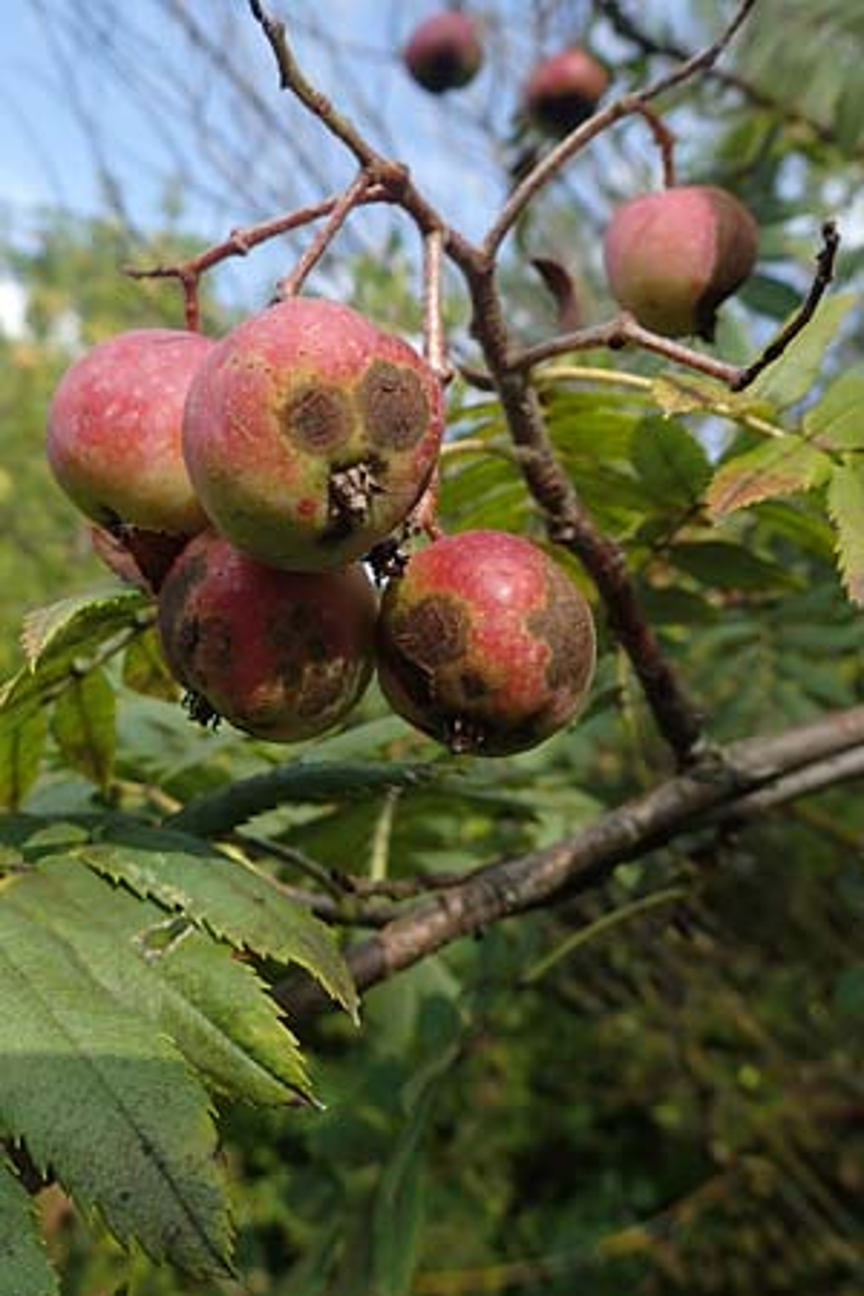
Prompt: Estimate depth: the yellowing leaf at [767, 473].
Response: 26 centimeters from the camera.

Prompt: Distance of the small unripe fruit at [312, 433] from the lens?
Response: The depth is 22 centimeters.

Prompt: camera to the surface at [61, 1035] distance pls
Response: Maybe 21 centimeters.

